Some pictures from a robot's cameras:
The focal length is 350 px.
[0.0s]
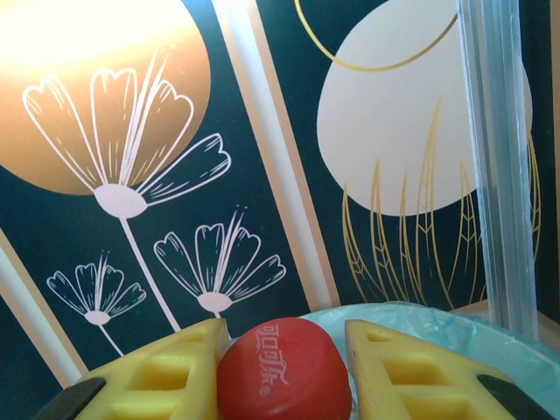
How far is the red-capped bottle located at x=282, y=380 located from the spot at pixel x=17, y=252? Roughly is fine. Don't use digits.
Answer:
forty-five centimetres
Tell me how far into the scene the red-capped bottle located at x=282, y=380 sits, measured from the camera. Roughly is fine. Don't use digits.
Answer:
seven centimetres
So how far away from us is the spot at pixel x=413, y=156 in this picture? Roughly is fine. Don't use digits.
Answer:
forty-two centimetres
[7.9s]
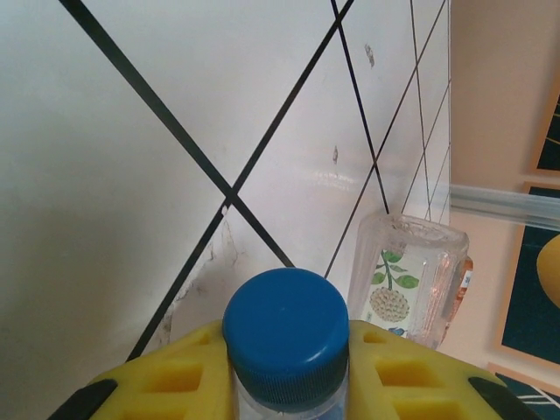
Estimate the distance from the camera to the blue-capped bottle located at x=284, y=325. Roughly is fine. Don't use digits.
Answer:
eight centimetres
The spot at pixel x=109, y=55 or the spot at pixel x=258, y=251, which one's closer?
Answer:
the spot at pixel x=109, y=55
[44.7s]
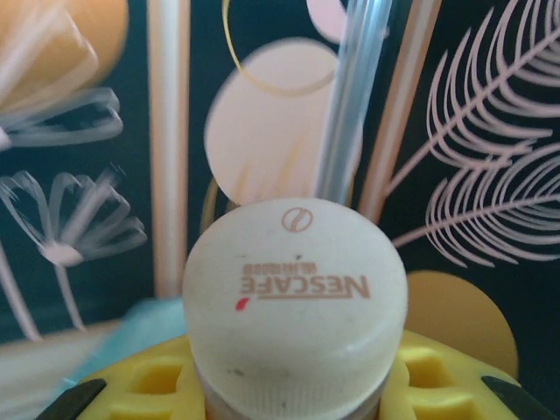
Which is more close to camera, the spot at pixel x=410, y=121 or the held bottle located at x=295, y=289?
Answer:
the held bottle located at x=295, y=289
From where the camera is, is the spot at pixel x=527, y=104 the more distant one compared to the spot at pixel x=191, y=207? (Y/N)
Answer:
N
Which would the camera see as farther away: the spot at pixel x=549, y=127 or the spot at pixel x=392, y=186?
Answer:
the spot at pixel x=392, y=186
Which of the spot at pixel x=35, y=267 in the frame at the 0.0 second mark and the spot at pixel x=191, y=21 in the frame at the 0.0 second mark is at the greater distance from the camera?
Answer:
the spot at pixel x=35, y=267 in the frame at the 0.0 second mark
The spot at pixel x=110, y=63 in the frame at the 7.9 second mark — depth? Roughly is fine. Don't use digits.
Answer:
eight centimetres
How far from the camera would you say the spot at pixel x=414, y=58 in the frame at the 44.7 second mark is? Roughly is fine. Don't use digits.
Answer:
forty-two centimetres
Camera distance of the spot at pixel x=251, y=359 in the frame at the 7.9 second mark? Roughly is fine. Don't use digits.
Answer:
seven centimetres
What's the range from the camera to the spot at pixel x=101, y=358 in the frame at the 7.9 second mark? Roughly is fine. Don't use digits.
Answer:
nine centimetres
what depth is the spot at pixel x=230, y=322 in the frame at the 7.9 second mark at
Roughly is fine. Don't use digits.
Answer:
eight centimetres
